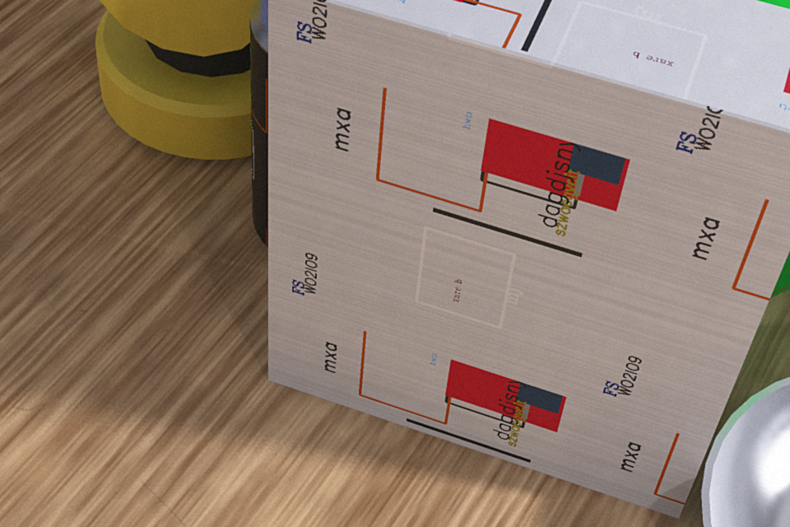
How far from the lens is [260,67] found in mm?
553

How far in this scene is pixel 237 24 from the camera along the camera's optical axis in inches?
23.97

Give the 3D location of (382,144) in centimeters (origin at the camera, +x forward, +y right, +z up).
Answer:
(46.2, -0.4, 3.9)

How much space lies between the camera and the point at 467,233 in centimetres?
47.8

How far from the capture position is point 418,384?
548 millimetres

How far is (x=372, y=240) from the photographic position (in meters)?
0.498

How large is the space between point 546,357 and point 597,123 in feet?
0.377

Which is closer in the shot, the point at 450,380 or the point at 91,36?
the point at 450,380

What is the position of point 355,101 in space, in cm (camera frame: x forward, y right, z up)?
(45.3, -1.3, 5.2)

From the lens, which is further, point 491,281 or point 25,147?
point 25,147

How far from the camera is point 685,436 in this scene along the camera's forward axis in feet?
1.685

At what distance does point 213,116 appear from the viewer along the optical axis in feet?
2.106

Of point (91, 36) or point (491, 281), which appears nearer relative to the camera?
point (491, 281)

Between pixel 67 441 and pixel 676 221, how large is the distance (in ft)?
0.861

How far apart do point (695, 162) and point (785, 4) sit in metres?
0.113

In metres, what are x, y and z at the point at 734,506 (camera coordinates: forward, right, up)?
(0.538, 0.131, -0.093)

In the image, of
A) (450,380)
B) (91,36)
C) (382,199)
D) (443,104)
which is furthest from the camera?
(91,36)

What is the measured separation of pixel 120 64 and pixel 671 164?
1.052 ft

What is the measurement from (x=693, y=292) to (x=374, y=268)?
0.382ft

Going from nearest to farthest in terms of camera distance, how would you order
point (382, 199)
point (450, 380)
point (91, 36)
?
point (382, 199) → point (450, 380) → point (91, 36)

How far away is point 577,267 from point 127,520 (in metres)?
0.201

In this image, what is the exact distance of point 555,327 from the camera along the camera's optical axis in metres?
0.496

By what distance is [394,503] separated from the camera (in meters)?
0.547
